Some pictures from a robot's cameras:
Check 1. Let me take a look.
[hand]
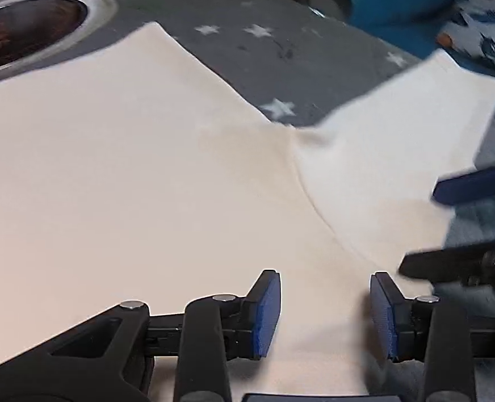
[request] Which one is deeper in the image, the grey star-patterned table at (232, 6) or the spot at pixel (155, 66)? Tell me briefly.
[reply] The grey star-patterned table at (232, 6), by depth.
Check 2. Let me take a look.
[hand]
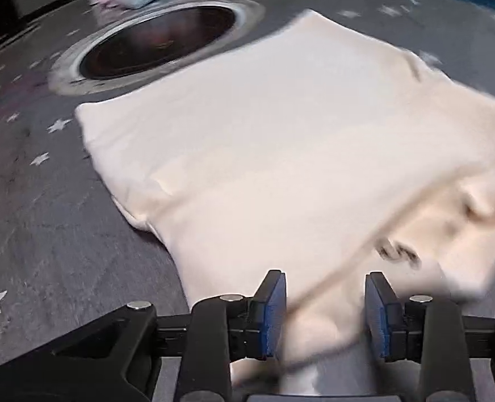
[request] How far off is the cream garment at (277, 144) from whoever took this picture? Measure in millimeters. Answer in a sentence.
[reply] It's about 291 millimetres away.
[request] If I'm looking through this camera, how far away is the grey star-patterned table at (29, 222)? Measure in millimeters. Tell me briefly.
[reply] 300 millimetres.
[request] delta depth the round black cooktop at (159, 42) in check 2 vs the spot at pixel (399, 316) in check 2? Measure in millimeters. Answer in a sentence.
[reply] It's 434 millimetres farther away.
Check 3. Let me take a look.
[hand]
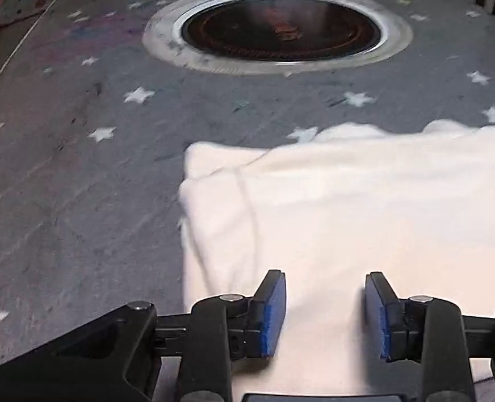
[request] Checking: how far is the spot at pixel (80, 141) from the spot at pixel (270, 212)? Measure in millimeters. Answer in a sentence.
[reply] That's roughly 174 millimetres.
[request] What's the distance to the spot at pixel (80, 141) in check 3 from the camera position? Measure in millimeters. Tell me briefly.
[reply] Somewhere near 296 millimetres.
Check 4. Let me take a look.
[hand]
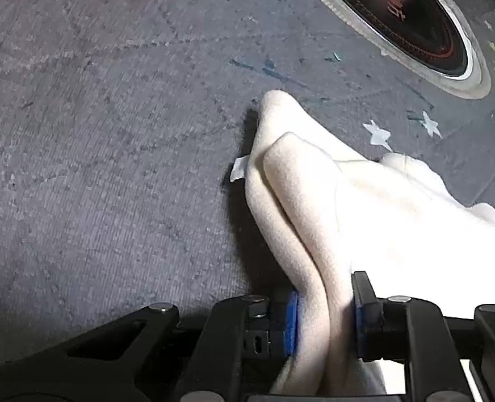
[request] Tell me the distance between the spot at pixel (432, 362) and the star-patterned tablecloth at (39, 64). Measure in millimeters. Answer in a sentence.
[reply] It comes to 181 millimetres.
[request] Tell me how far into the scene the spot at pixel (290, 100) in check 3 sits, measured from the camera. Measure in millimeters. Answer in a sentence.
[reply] It's about 324 millimetres away.
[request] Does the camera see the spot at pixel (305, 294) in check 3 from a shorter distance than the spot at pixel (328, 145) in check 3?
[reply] Yes
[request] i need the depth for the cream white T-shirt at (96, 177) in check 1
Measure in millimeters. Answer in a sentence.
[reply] I'd estimate 225 millimetres.
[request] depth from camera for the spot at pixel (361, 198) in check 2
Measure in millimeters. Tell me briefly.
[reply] About 226 millimetres from the camera.
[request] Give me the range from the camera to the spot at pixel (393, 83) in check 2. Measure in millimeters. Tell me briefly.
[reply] 322 millimetres, roughly.
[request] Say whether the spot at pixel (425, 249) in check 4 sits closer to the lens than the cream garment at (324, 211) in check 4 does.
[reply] No
